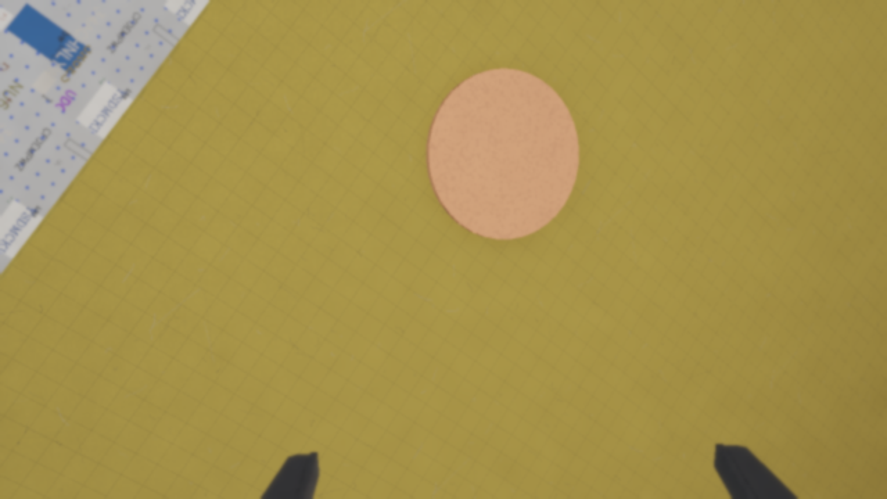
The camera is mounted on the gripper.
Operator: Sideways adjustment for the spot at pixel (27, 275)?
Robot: left: 7.8 inches
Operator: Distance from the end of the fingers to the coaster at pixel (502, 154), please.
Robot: 11.5 inches
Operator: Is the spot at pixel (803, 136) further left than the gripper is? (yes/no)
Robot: no
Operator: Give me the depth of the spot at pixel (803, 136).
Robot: 20.2 inches
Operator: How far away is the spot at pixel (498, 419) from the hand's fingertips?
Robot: 11.9 inches
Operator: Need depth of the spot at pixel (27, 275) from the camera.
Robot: 13.3 inches
